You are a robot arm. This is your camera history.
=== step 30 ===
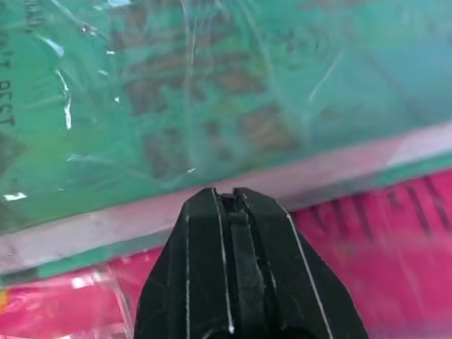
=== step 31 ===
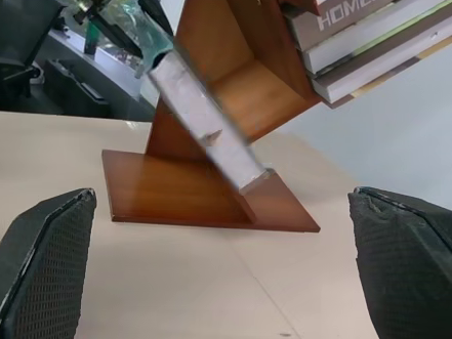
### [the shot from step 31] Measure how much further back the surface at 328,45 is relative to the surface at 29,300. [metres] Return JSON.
{"answer_m": 0.34}

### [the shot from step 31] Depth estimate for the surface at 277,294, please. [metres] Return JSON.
{"answer_m": 0.42}

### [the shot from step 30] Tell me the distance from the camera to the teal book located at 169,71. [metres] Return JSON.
{"answer_m": 0.12}

